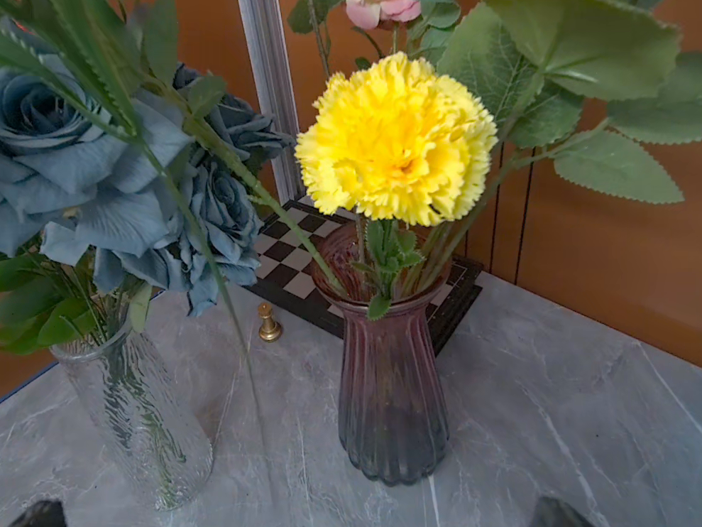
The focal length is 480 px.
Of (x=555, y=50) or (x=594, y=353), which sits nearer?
(x=555, y=50)

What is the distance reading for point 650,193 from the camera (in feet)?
0.83

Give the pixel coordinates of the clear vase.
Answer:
(140, 421)

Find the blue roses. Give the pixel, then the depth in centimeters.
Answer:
(45, 148), 15.9 centimeters

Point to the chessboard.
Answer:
(297, 251)

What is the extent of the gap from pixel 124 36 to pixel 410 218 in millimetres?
138

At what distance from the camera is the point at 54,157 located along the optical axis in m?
0.16

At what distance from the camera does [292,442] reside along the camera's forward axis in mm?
487

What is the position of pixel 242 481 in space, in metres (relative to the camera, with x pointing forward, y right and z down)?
(0.460, -0.109, 0.197)

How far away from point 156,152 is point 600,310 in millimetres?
551

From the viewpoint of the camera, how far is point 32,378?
0.62 metres

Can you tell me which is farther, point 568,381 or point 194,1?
point 194,1

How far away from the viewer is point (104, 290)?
0.779 ft

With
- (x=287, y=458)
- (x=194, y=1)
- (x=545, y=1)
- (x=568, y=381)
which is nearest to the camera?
(x=545, y=1)

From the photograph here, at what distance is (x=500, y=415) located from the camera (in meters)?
0.49

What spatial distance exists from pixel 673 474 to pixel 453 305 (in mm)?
233

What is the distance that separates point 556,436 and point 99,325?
16.27 inches

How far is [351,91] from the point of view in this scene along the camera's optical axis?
0.18 meters

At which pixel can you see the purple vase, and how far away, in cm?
(392, 400), 37.9 cm

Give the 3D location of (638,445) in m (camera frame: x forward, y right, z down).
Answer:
(0.463, 0.253, 0.151)

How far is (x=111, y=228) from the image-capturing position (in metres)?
0.19
